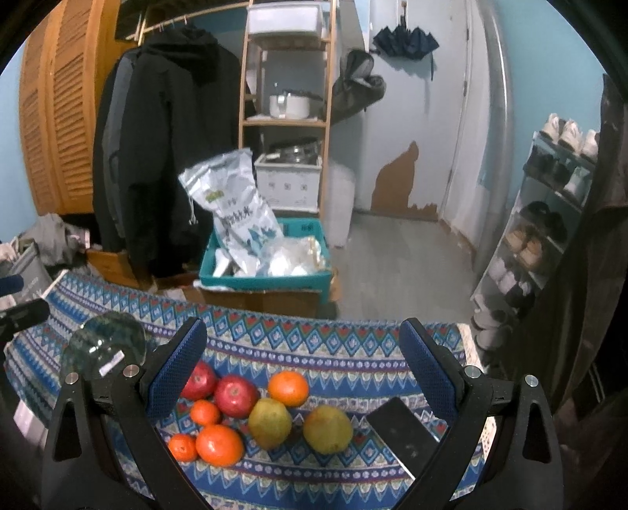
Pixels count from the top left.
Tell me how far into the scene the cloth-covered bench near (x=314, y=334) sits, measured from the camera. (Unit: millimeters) 432 mm.
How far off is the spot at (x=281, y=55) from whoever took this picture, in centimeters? 76.5 cm.
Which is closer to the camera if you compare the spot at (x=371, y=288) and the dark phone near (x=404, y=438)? The dark phone near (x=404, y=438).
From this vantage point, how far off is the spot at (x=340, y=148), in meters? 1.016 m.
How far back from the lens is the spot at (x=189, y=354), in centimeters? 8.6 cm.
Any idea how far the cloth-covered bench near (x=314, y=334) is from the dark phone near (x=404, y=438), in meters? 0.253 m.
